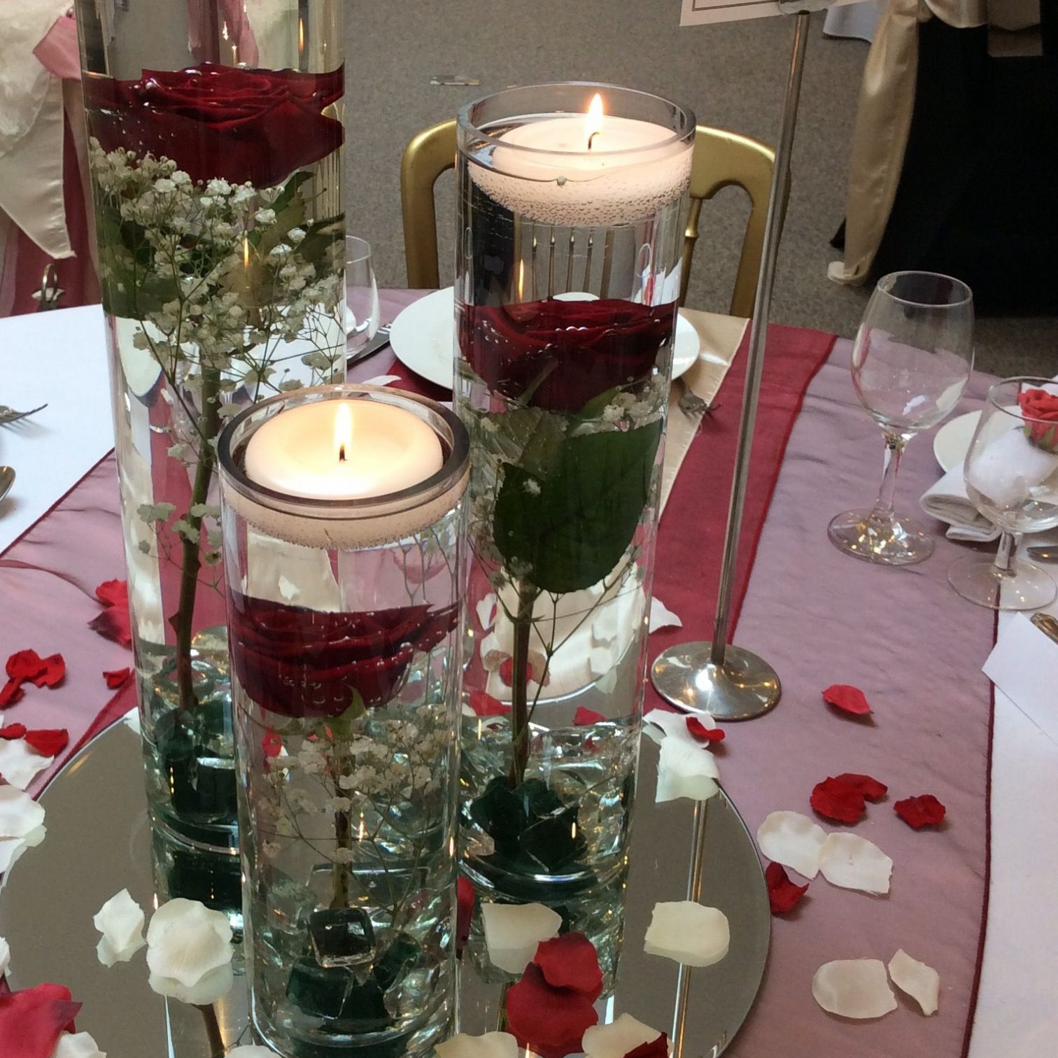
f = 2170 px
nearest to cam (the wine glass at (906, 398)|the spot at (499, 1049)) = The spot at (499, 1049)
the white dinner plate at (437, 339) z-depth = 5 feet
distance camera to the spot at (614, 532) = 4 feet
